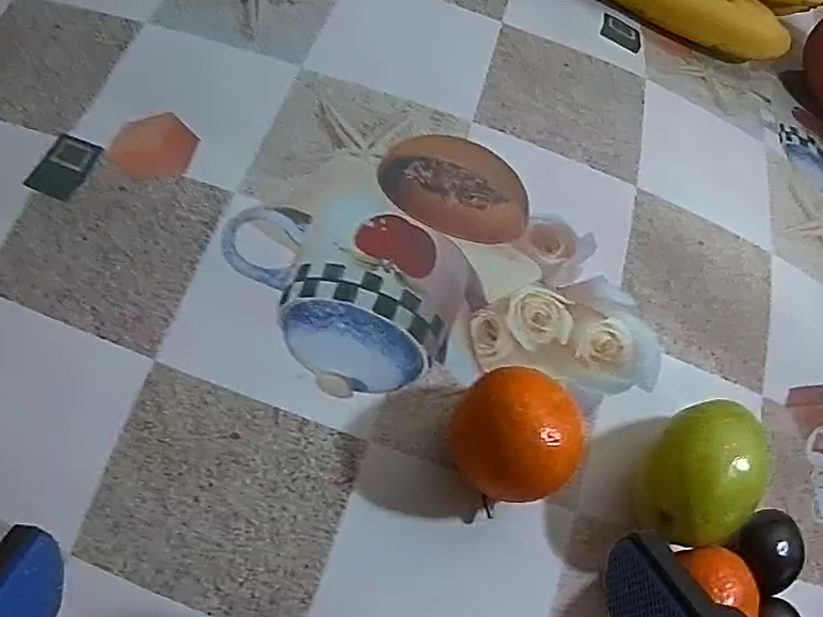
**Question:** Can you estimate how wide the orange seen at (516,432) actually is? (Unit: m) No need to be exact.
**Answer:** From the image, the width of the orange seen at (516,432) is estimated at 0.04 m.

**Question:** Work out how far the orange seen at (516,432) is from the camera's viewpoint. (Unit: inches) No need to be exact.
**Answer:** In this image, the depth of the orange seen at (516,432) is roughly 6 in.

